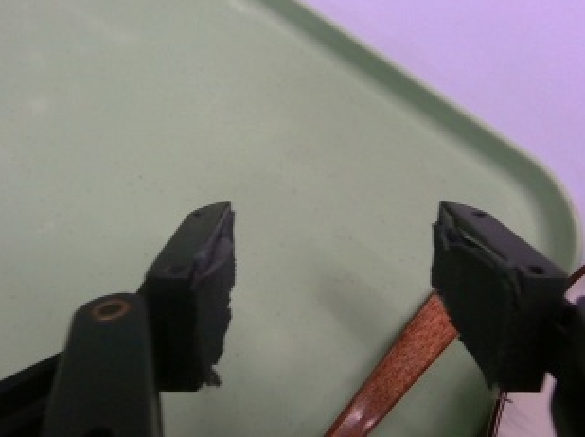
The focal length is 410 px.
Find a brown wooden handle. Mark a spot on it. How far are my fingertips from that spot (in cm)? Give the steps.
Where the fingertips would meet: pixel (332, 233), depth ~ 11.2 cm
Brown wooden handle: pixel (426, 335), depth ~ 13.6 cm
Forward = object depth - fingertip depth = 13.6 - 11.2 = 2.4 cm
Right of the fingertips ~ 3.3 cm
Down from the fingertips ~ 3.5 cm
Total distance = sqrt(forward**2 + right**2 + down**2) = sqrt(2.4**2 + 3.3**2 + 3.5**2) = 5.4 cm
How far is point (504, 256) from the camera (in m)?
0.074
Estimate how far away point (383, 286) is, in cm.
14.7
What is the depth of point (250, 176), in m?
0.163
